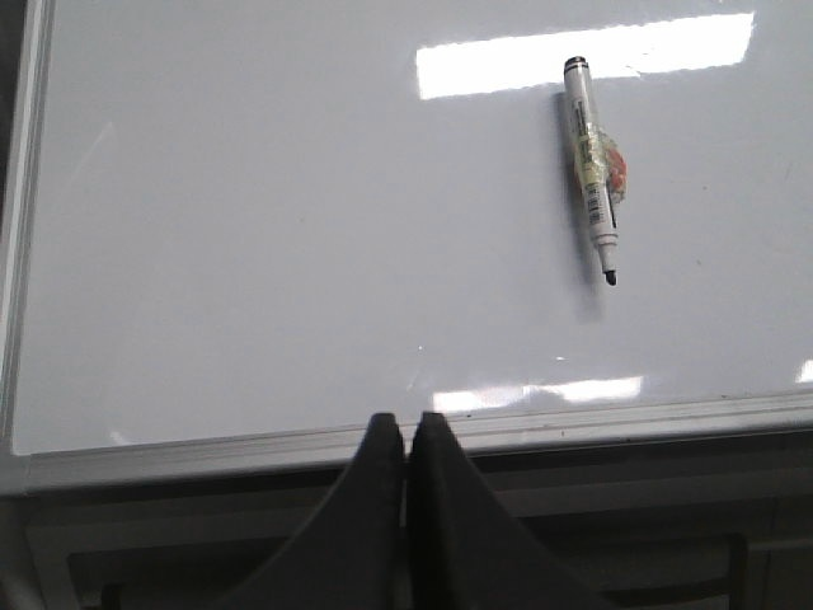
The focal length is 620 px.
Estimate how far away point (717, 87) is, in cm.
38.5
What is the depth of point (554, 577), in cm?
6.7
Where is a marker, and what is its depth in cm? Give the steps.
Position in the image: (586, 134)
Opposite edges: (570, 59), (615, 283)
Span in the image = √((615 − 570)² + (283 − 59)²) = 228 px
Physical span ≈ 13.4 cm
Distance = focal length × physical span / span in the image = 620 × 13.4 / 228 = 36.4 cm
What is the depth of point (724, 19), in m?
0.40
